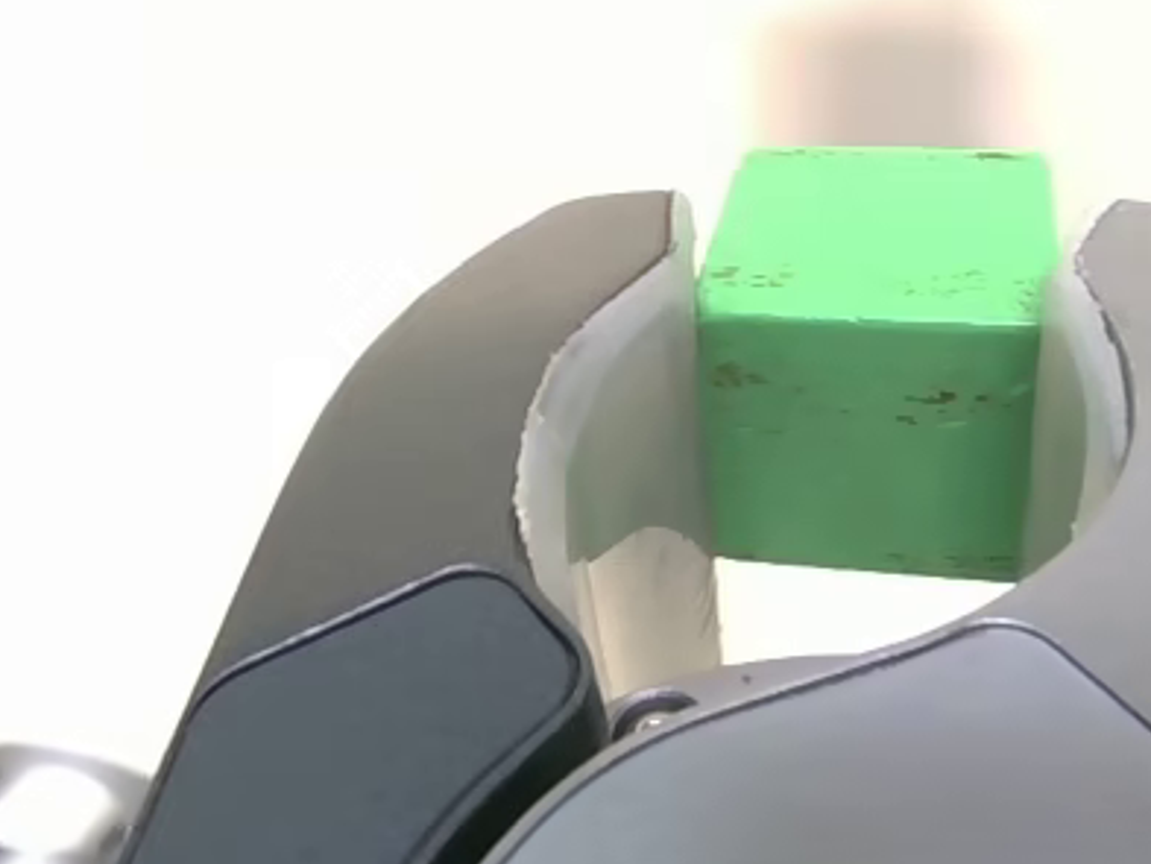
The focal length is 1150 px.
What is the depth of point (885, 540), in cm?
12.0
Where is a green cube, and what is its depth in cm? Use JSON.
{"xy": [874, 432], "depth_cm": 11.3}
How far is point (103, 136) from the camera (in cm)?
25.6
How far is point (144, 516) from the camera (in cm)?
32.7
